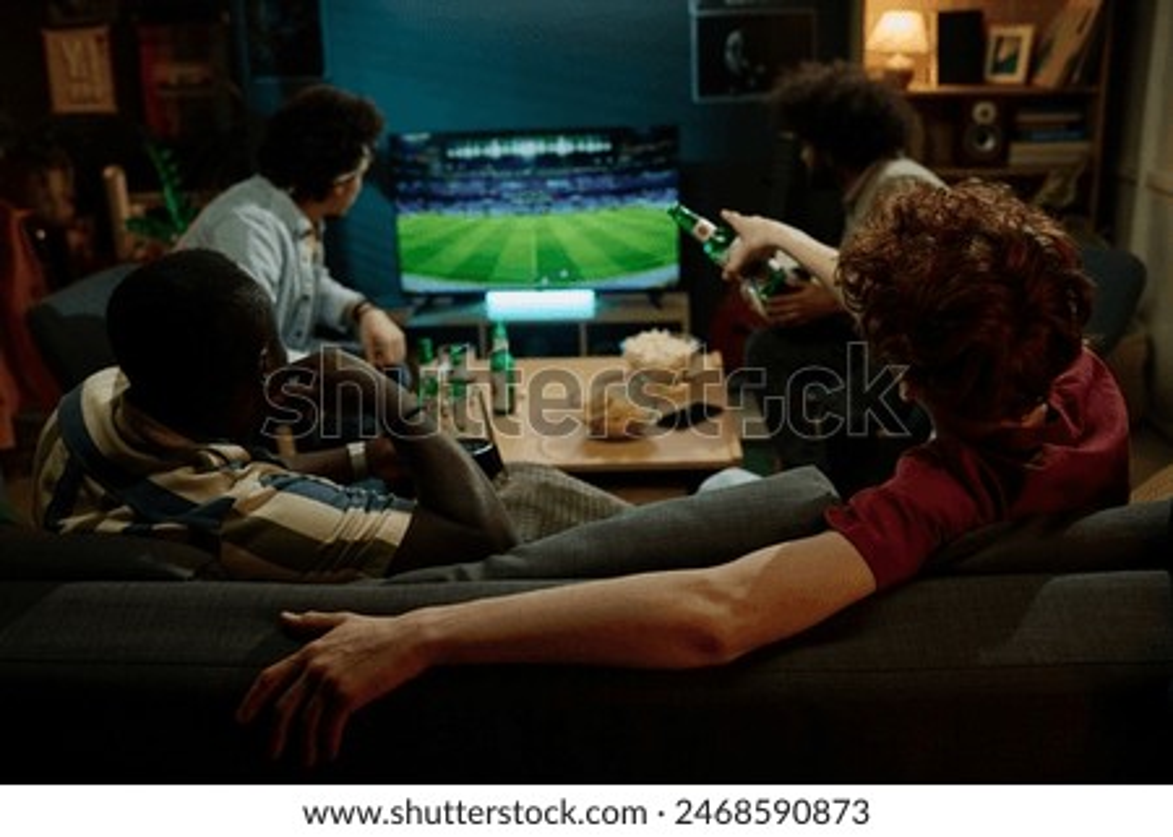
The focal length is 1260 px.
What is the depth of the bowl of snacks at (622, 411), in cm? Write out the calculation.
Edge pixels: (586, 420), (654, 420)
Physical size ≈ 15.3 cm
Size in the image = 654 − 586 = 68 px
Depth = focal length × physical size ÷ size in the image = 1260 × 15.3 ÷ 68 = 283.5 cm
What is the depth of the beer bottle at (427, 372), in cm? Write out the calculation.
Edge pixels: (430, 338), (431, 417)
Physical size ≈ 18.6 cm
Size in the image = √((431 − 430)² + (417 − 338)²) = 79 px
Depth = focal length × physical size ÷ size in the image = 1260 × 18.6 ÷ 79 = 296.7 cm
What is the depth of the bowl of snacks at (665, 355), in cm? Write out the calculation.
Edge pixels: (620, 345), (698, 359)
Physical size ≈ 19.7 cm
Size in the image = √((698 − 620)² + (359 − 345)²) = 79 px
Depth = focal length × physical size ÷ size in the image = 1260 × 19.7 ÷ 79 = 314.2 cm
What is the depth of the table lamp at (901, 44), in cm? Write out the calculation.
Edge pixels: (904, 8), (904, 89)
Physical size ≈ 27.3 cm
Size in the image = 89 − 8 = 81 px
Depth = focal length × physical size ÷ size in the image = 1260 × 27.3 ÷ 81 = 424.7 cm
